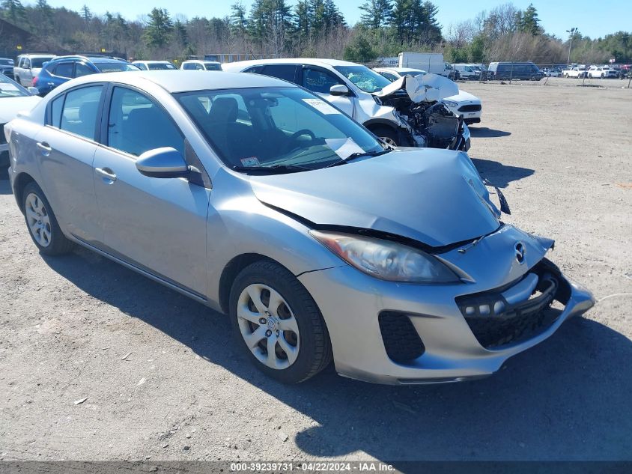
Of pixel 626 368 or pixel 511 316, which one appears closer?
pixel 511 316

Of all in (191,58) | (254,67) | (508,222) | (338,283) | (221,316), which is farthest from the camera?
(191,58)

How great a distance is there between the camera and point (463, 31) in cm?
7855

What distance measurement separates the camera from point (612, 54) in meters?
78.1

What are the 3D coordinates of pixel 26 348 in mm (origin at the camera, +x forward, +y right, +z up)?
(3584, -2013, -776)

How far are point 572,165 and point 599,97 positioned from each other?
20775 mm

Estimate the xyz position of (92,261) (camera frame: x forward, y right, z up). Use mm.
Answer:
(4998, -2168, -240)

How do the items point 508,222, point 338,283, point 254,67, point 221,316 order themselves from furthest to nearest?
1. point 254,67
2. point 508,222
3. point 221,316
4. point 338,283

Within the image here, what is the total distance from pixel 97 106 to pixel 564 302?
3703 mm

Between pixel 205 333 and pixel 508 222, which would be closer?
pixel 205 333

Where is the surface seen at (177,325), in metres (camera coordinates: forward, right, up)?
(3.83, -1.03, -0.66)

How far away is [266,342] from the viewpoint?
3.08 meters

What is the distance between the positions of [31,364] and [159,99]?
197 cm

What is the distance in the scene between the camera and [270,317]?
297 centimetres

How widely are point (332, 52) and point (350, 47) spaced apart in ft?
20.0

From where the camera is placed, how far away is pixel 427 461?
249cm

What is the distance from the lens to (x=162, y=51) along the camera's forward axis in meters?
73.2

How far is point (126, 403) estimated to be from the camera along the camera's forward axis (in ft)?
9.82

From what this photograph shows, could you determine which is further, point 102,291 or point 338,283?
point 102,291

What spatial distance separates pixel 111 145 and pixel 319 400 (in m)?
2.45

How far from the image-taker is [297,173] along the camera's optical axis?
3.24 meters

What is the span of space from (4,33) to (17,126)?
62952mm

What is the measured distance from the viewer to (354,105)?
28.9 feet
